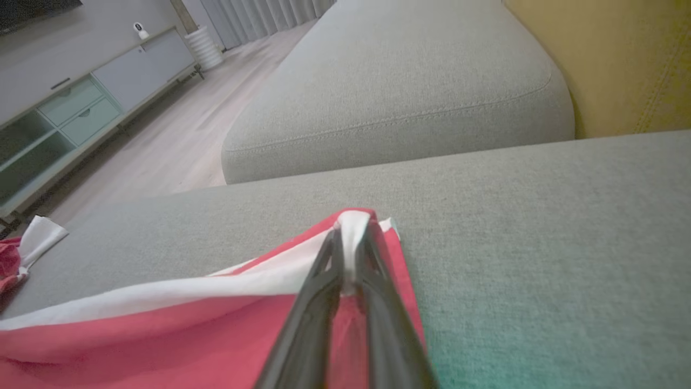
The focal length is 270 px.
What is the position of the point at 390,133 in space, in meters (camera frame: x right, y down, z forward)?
(0.060, -0.113, 0.362)

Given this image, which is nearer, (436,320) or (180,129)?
(436,320)

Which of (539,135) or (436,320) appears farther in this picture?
(539,135)

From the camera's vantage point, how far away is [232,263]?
0.644 ft

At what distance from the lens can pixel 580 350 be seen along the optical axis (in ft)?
0.324

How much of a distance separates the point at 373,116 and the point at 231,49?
12.885 feet

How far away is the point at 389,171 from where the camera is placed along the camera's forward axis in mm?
225

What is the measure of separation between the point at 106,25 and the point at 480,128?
3230mm

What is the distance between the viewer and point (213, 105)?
1.918 m

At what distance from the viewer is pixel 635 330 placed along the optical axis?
0.319 ft

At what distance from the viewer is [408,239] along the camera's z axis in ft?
0.532

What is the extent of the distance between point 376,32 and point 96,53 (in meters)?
2.796

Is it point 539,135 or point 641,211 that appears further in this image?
point 539,135

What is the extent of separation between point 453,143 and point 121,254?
1.300 feet

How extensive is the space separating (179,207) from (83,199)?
1.821 m

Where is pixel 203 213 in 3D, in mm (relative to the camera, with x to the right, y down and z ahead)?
(-144, -3, 268)

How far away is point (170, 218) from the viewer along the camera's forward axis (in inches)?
11.11

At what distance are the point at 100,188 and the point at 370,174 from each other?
196.3 cm

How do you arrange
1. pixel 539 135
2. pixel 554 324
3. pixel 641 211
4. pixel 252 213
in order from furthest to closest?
pixel 539 135, pixel 252 213, pixel 641 211, pixel 554 324

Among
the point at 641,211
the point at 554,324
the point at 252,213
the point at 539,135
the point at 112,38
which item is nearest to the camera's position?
the point at 554,324

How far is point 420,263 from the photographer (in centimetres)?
14.7

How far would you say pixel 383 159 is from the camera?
0.373 metres

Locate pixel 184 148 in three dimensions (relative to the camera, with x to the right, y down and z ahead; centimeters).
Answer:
(-91.8, -38.7, 150.0)
